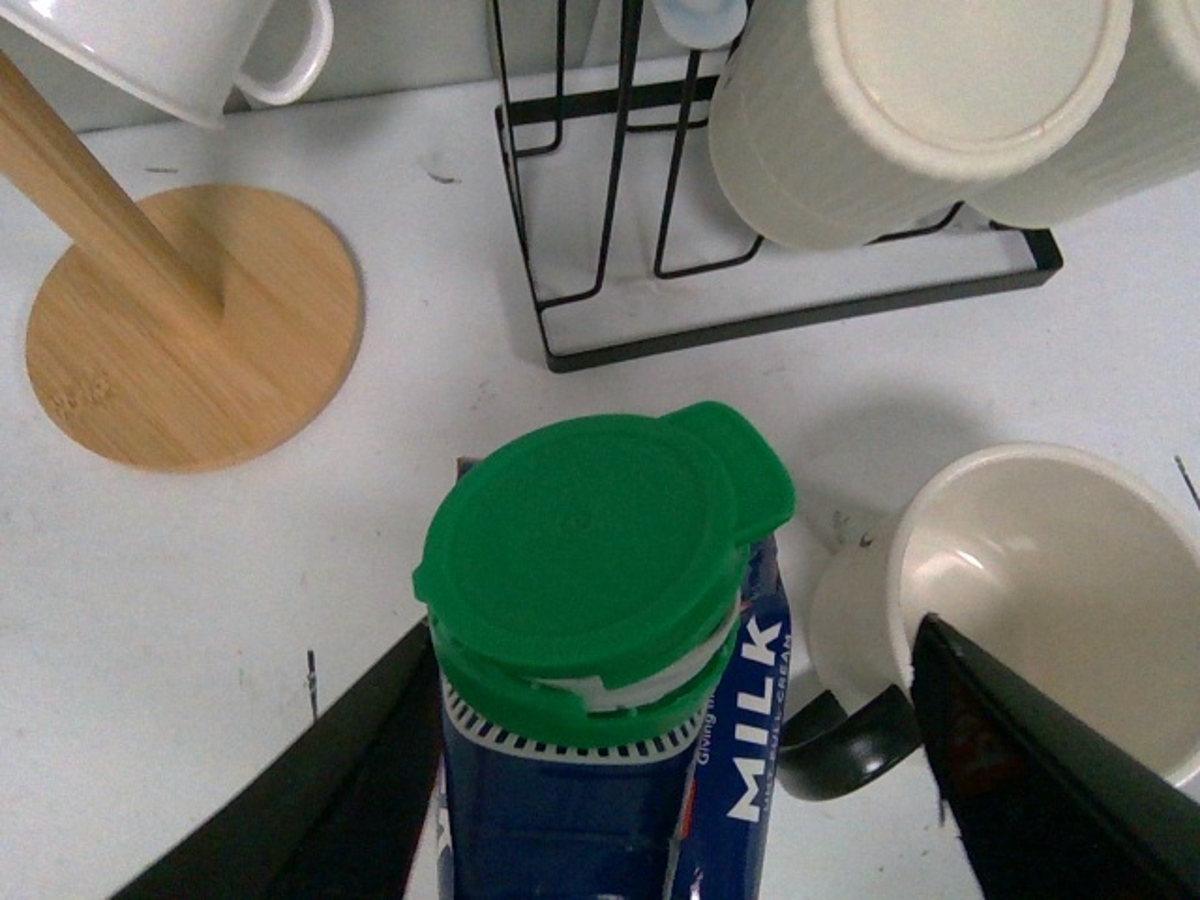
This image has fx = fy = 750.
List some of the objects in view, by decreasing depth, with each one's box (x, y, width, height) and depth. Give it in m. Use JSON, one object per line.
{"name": "wooden mug tree", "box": [0, 52, 364, 420], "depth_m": 0.277}
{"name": "white cup", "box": [804, 444, 396, 342], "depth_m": 0.243}
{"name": "white cup", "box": [971, 0, 229, 227], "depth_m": 0.196}
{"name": "white cup", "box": [0, 0, 332, 128], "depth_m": 0.189}
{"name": "white cup", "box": [709, 0, 423, 249], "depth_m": 0.171}
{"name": "blue milk carton", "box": [666, 538, 125, 362], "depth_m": 0.136}
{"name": "blue bottle with green cap", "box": [414, 401, 381, 499], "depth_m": 0.080}

